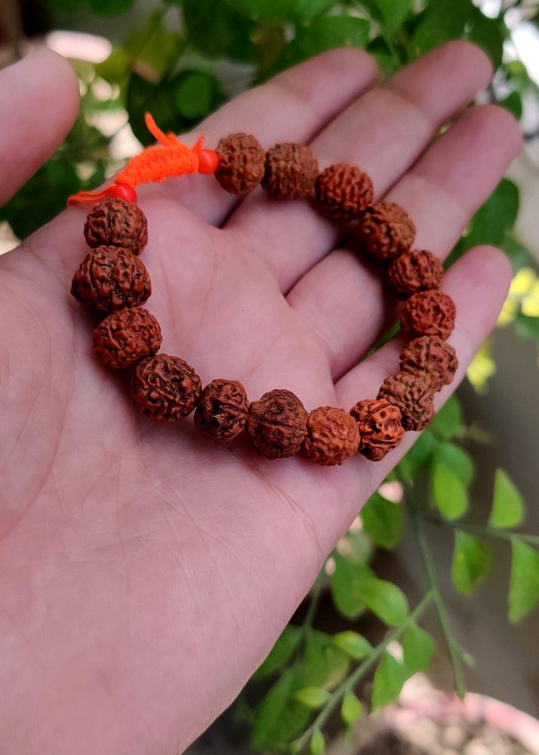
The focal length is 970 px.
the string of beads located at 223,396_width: 0.086 meters.
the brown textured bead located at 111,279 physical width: 0.015 meters.
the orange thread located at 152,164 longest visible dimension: 0.033 meters.
